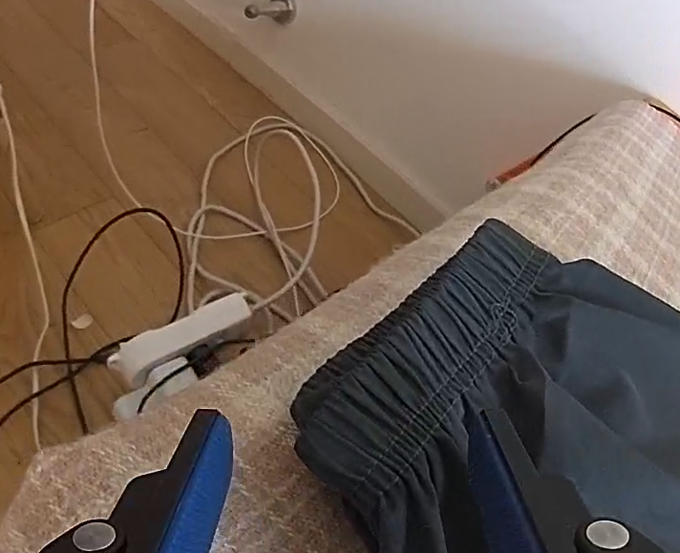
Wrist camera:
Work out which of the spot at pixel x=322, y=8 and the spot at pixel x=102, y=377 is closer to the camera. Return JSON. Answer: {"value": "spot at pixel x=102, y=377"}
Please compute the straight-line distance between the spot at pixel x=478, y=177 and the spot at pixel x=322, y=8. [centimeters] No need to be exact. Return JSON. Answer: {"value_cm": 32}
Distance between the spot at pixel x=102, y=377 and the spot at pixel x=626, y=131 please
[centimeters] No need to be exact. Return JSON. Answer: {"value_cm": 50}
How far is the spot at pixel x=478, y=177 from me, looking through this camera (centimeters)? No need to be exact. Return JSON. Answer: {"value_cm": 74}
How far does the spot at pixel x=170, y=16 lie from the point of view of this shot (centimeters)? No need to be exact. Return JSON. Answer: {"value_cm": 94}
The spot at pixel x=626, y=131 is less than 61 cm from camera, true? Return JSON. Answer: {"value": true}
How do the spot at pixel x=393, y=551 and the spot at pixel x=622, y=297 compare, which is closer to the camera? Return JSON. Answer: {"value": "spot at pixel x=393, y=551"}
